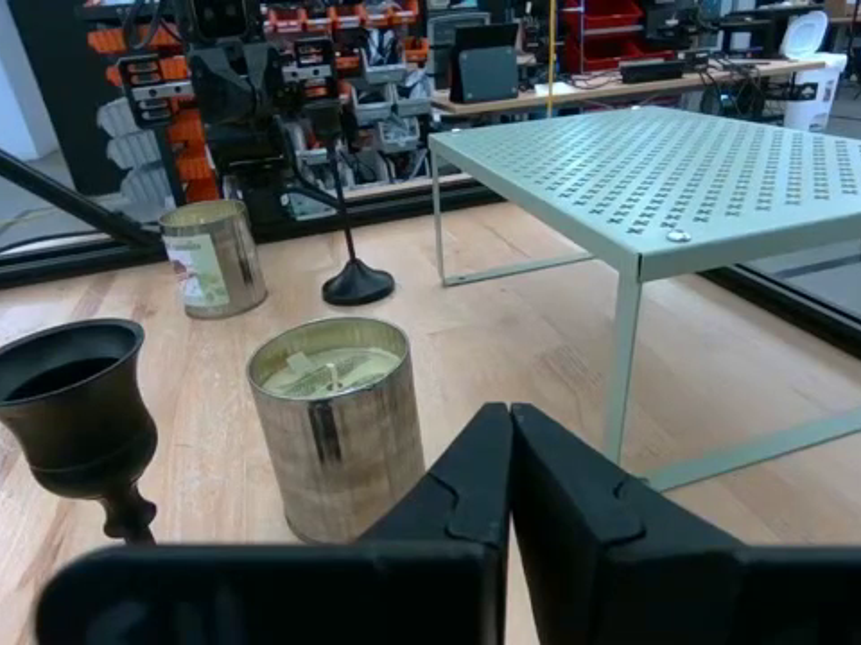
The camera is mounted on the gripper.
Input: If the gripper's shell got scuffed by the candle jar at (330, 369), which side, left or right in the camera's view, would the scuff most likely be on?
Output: Left.
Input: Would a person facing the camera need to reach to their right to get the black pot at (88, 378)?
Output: Yes.
